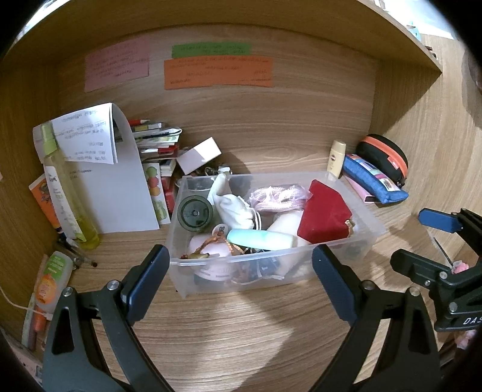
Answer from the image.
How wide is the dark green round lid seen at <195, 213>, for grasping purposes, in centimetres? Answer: Approx. 4.1 cm
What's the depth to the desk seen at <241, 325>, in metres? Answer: Approx. 0.165 m
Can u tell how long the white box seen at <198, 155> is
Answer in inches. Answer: Approx. 2.8 in
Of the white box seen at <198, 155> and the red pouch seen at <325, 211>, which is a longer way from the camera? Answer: The white box
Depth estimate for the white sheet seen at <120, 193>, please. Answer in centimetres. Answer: Approx. 24.2 cm
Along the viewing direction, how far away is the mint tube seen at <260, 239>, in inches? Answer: Approx. 7.4 in
